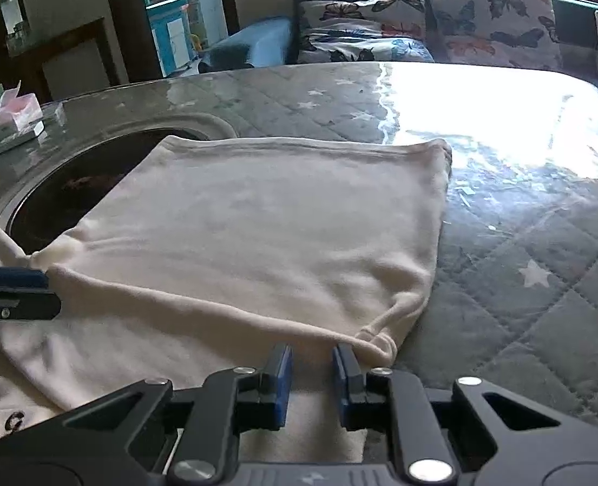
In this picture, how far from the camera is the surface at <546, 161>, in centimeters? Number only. 28.0
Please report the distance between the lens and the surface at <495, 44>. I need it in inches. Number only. 56.8
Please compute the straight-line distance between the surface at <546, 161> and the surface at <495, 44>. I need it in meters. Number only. 1.554
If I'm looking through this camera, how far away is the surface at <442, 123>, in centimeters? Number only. 34.6
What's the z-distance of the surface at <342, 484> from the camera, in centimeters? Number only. 5.3
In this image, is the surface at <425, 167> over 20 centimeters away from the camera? yes
